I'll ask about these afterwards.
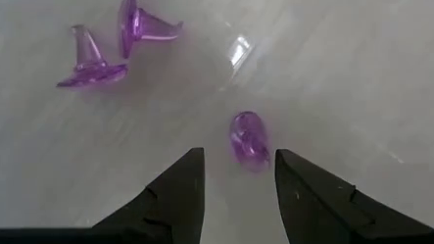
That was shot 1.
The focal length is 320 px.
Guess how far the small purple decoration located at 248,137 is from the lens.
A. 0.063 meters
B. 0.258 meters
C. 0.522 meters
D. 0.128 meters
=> D
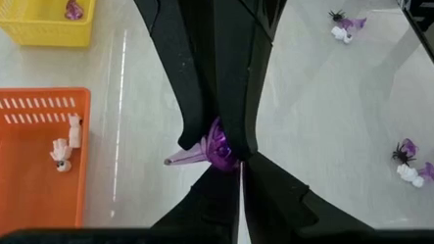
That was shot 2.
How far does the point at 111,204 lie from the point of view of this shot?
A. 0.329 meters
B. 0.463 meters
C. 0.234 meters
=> A
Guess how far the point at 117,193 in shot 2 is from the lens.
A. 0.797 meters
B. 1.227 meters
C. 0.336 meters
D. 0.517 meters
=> C
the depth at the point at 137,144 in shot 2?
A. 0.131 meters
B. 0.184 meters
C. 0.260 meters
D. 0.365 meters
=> D
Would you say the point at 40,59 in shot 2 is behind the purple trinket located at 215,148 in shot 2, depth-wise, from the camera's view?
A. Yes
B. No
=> A
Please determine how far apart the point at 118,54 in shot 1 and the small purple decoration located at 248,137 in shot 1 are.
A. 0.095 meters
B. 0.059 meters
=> B
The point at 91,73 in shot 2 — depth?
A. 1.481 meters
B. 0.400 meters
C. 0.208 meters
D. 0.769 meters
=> B
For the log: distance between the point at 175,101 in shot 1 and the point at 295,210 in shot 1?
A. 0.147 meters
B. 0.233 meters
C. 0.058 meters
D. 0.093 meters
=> C
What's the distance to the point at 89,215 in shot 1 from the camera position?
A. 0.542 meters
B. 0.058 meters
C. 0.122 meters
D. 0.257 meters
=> C
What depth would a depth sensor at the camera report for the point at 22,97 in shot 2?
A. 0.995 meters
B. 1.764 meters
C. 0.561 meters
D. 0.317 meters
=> D
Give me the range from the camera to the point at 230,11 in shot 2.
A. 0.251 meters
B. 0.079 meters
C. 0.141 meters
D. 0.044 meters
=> B
